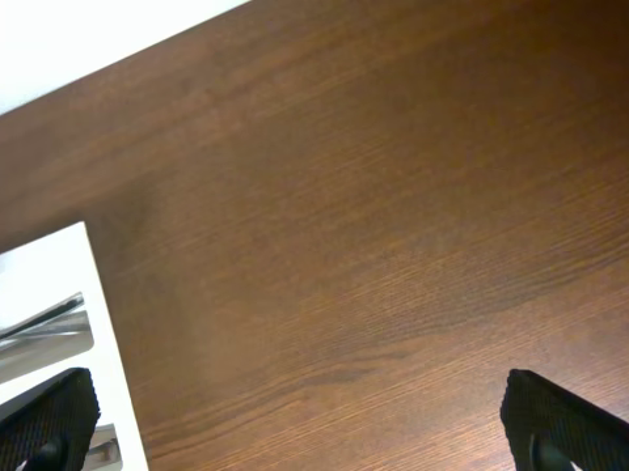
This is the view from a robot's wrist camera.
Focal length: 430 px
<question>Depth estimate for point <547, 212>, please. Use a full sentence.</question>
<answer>As far as I can tell, point <547, 212> is 401 millimetres from the camera.</answer>
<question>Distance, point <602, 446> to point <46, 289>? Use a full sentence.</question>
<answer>The straight-line distance between point <602, 446> and point <46, 289> is 468 millimetres.</answer>
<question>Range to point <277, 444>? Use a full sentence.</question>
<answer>Measured from the camera, point <277, 444> is 371 millimetres away.</answer>
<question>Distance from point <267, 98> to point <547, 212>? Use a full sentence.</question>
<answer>Going straight from point <547, 212> to point <267, 98> covers 297 millimetres.</answer>
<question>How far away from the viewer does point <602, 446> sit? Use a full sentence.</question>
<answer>The z-distance from the camera to point <602, 446> is 67 millimetres.</answer>
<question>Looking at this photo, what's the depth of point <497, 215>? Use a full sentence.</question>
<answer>From the viewpoint of this photo, point <497, 215> is 404 millimetres away.</answer>
